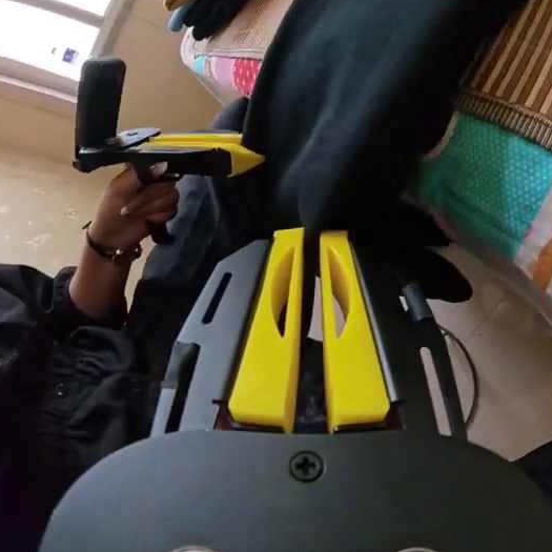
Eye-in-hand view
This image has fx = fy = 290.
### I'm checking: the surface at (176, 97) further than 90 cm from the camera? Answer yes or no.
yes

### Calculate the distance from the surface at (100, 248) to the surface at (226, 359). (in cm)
29.3 cm

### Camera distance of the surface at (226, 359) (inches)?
2.9 in

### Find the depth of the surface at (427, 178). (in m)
0.152 m

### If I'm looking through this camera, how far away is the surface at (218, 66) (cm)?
41.4 cm

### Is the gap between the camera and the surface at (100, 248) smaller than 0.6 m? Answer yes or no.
yes

